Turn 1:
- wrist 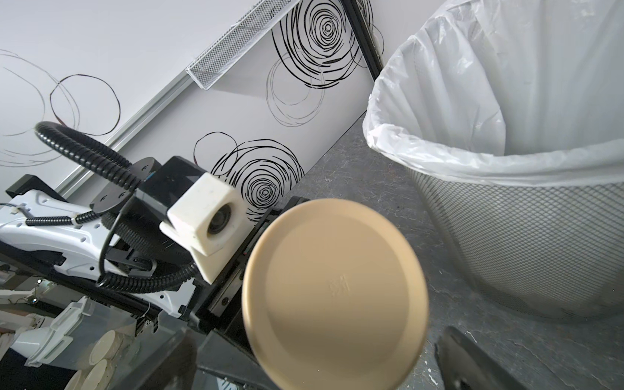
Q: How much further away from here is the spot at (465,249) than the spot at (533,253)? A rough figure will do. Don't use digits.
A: seven centimetres
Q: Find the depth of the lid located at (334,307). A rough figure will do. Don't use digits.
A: ten centimetres
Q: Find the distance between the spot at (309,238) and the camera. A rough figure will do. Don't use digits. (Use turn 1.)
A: eleven centimetres
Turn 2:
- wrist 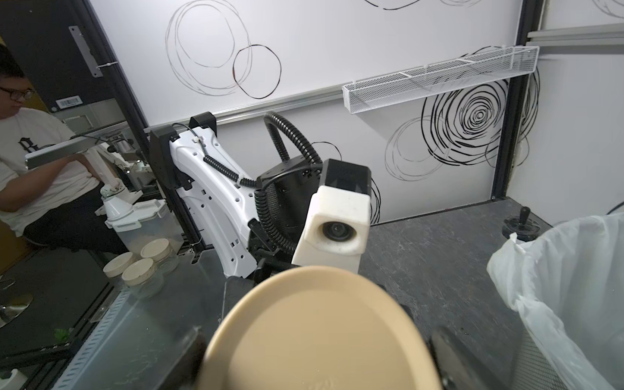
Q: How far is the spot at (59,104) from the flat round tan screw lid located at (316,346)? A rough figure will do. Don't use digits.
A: ninety-six centimetres
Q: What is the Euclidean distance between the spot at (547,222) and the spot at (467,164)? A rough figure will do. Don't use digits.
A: twenty-five centimetres
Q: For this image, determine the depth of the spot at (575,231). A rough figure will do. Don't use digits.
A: twenty-six centimetres
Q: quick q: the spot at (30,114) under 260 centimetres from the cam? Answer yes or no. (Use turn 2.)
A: yes
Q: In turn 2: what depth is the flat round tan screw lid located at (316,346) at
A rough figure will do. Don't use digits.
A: eight centimetres
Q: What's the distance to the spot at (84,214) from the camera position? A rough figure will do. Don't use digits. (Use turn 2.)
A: one hundred thirty-three centimetres
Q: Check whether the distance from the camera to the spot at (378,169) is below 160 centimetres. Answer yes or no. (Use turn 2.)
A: yes
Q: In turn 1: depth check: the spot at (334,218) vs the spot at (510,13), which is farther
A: the spot at (510,13)
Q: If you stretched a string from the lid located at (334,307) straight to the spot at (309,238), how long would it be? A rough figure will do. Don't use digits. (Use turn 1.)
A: three centimetres
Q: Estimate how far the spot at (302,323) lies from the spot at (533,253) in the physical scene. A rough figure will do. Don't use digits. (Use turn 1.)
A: twenty-one centimetres
